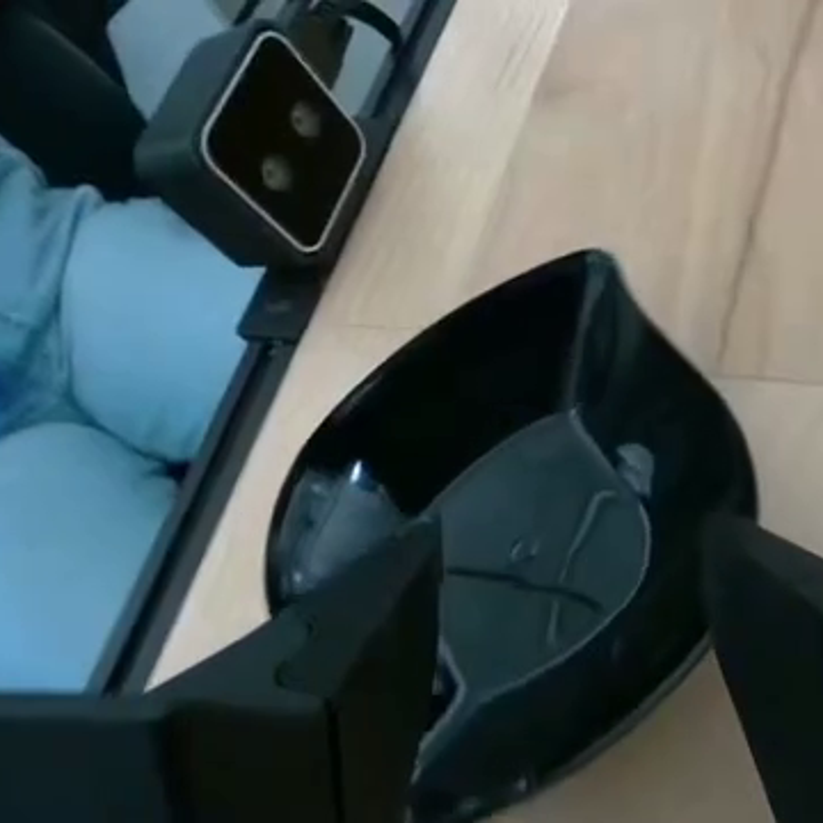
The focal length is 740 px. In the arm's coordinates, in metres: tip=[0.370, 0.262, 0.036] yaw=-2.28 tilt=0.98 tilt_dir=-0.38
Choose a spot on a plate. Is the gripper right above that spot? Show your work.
Plate: pixel (515, 515)
Where the gripper would land: (616, 588)
Error right in the picture ≈ -0.019 m
Error up in the picture ≈ 0.017 m
Picture right, in the arm's axes = (cos(yaw), sin(yaw)) = (cos(-2.28), sin(-2.28)) = (-0.651, -0.759)
Picture up, in the arm's axes = (-sin(yaw), cos(yaw)) = (0.759, -0.651)
Move = error right · picture right + error up · picture up = -0.019 · (-0.651, -0.759) + 0.017 · (0.759, -0.651) = (0.025, 0.003) m
New position = tip + move = (0.370, 0.262) + (0.025, 0.003) = (0.395, 0.265) m
Length of the move = √(0.025² + 0.003²) = 0.025 m
Lined up (within 0.02 m)? 0.025 ≥ 0.02, so no
